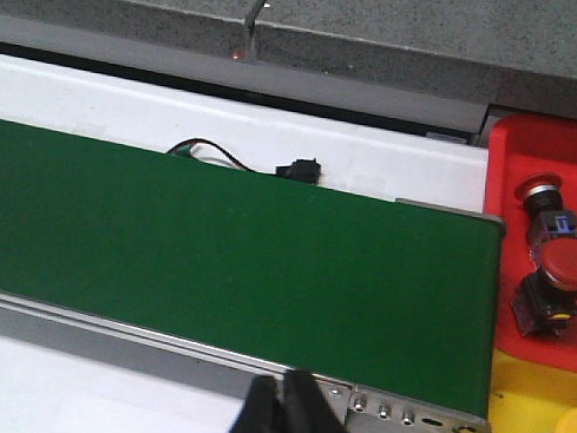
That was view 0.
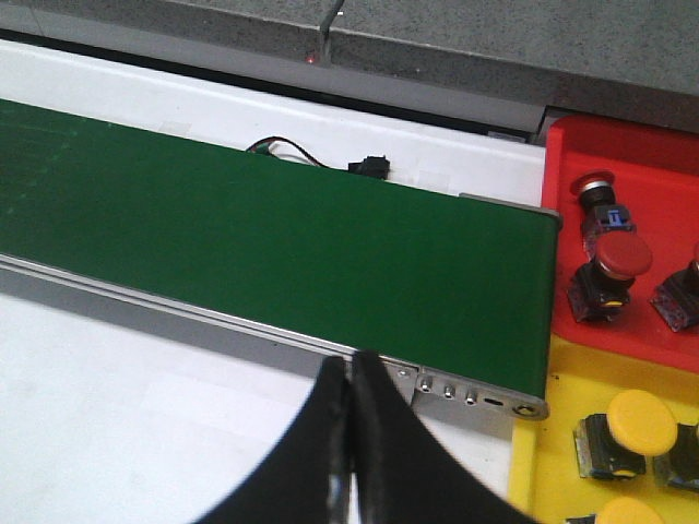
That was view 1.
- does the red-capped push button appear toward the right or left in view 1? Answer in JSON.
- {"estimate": "right"}
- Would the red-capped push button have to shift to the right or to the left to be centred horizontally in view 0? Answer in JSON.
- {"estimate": "left"}
